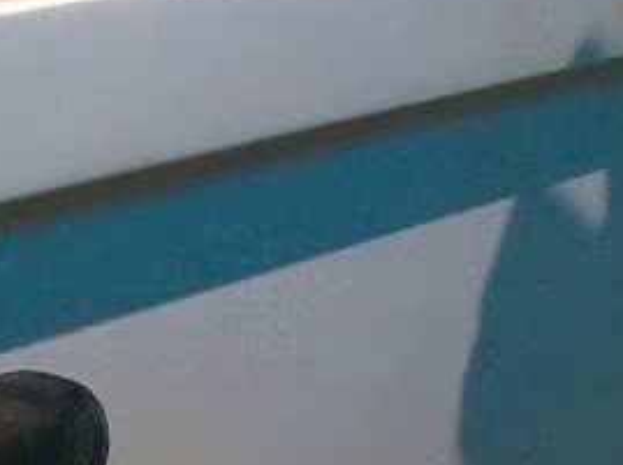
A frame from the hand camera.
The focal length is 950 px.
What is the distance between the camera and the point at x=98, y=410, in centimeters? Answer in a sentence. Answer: From the viewpoint of this photo, the point at x=98, y=410 is 10.0 centimeters away.
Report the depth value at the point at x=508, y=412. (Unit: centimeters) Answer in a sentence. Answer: The point at x=508, y=412 sits 30.8 centimeters from the camera.
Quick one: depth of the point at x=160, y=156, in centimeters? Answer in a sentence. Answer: Seen from the camera, the point at x=160, y=156 lies at a depth of 18.8 centimeters.
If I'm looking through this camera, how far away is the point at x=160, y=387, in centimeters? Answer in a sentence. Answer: The depth of the point at x=160, y=387 is 23.6 centimeters.
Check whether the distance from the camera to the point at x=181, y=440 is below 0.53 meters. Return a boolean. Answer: true
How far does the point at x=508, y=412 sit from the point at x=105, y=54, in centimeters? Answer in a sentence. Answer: Measured in 3D, the distance from the point at x=105, y=54 to the point at x=508, y=412 is 19.1 centimeters.
